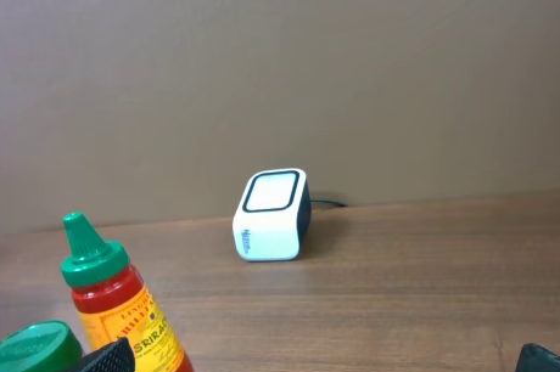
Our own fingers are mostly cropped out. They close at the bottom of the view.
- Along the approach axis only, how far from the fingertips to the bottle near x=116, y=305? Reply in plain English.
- Counting only the direction the gripper points, the bottle near x=116, y=305 is ahead of the jaw tips by 141 mm.
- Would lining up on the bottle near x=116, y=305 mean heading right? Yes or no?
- No
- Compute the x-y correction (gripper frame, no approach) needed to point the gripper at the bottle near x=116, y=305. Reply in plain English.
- The alignment correction needed for the bottle near x=116, y=305 in the tool frame is 140 mm to the left and 91 mm down.
